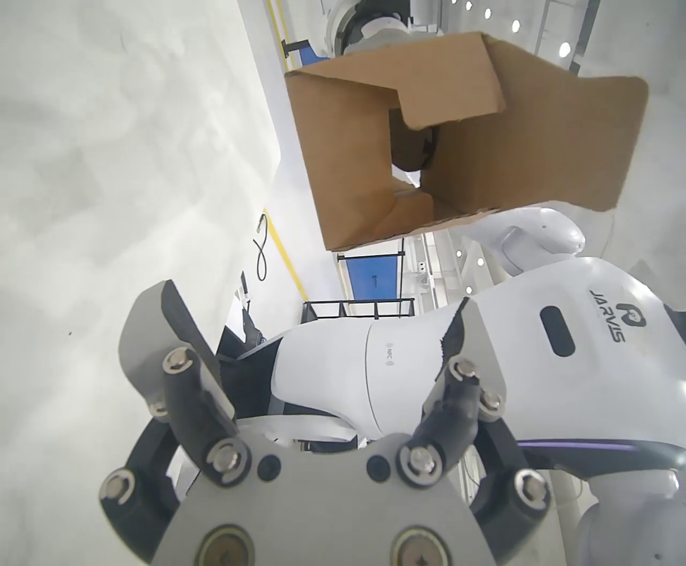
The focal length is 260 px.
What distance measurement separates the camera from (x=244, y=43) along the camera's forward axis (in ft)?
1.454

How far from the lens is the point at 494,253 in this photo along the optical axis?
1.776 ft

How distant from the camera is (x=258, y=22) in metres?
1.889

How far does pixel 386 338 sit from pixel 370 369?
0.195 feet

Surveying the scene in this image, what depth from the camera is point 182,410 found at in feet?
0.213

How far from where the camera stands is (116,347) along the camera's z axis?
21.4cm

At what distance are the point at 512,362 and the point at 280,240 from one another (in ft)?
6.478

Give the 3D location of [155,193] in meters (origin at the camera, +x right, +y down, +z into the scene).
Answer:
(-0.180, -0.098, 0.262)

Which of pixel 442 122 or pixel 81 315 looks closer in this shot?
pixel 442 122

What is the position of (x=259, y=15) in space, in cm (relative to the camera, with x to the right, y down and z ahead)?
(-55.0, -220.3, 191.8)

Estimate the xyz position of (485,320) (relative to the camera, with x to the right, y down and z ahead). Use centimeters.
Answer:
(23.3, 4.9, 37.2)

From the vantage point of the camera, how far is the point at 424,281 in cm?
483.3

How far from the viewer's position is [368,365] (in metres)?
0.424

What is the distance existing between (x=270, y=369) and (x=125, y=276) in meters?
0.462

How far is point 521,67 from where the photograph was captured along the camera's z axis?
0.077 m

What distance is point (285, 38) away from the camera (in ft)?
7.668

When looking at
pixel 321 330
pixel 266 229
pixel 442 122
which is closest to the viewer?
pixel 442 122

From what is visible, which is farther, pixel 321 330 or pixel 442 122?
pixel 321 330

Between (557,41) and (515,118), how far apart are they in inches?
225.97

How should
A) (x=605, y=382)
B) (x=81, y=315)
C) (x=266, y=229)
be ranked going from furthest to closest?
(x=266, y=229)
(x=605, y=382)
(x=81, y=315)

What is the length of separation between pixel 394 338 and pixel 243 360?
1.707 ft

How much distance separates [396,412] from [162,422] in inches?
15.34

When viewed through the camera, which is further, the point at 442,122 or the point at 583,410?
the point at 583,410
